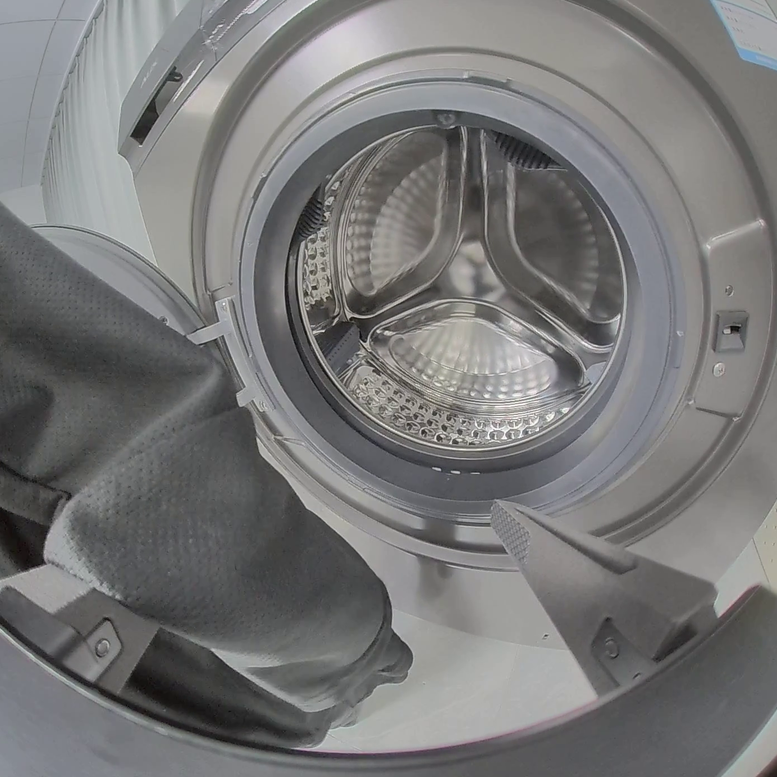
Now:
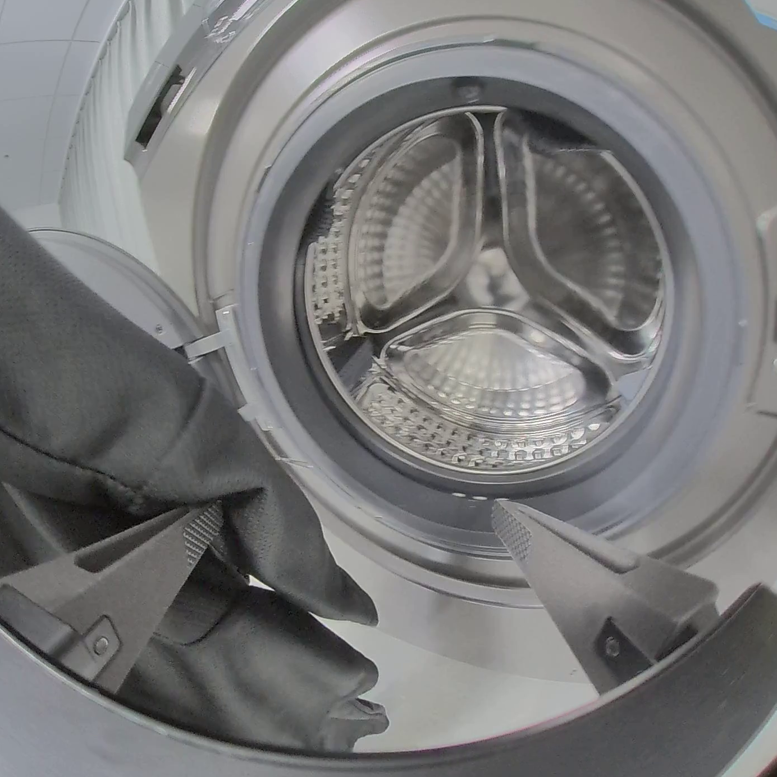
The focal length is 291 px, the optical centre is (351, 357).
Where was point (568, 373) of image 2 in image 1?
[543, 360]
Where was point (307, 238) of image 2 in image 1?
[299, 235]
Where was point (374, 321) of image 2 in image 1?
[361, 307]
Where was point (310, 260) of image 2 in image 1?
[301, 251]
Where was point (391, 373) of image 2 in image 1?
[377, 356]
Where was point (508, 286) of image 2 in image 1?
[488, 277]
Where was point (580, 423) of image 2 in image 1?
[553, 407]
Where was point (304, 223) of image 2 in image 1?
[297, 223]
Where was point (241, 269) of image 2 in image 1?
[239, 265]
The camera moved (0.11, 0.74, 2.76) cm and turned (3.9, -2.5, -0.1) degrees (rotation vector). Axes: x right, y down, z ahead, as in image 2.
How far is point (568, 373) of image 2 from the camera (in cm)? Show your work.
Same point in image 1: (543, 360)
Lens distortion: too large to triangulate
Estimated depth ≈ 37.1 cm
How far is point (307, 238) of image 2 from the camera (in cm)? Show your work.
Same point in image 1: (299, 235)
Lens distortion: small
Corrected for the turn = (299, 235) rotated by (-3.9, 2.5, 0.1) degrees = (313, 258)
Parallax in y = 258 − 238 = 20 px
Pixels from centre = 258 − 357 = -99 px
Depth = (focal length × move down − pixels from centre × move ahead) ÷ parallax = (291 × 0.74 − (-99) × 2.76) ÷ 20 = (215.34 − (-273.24)) ÷ 20 = 488.58 ÷ 20 = 24.4 cm
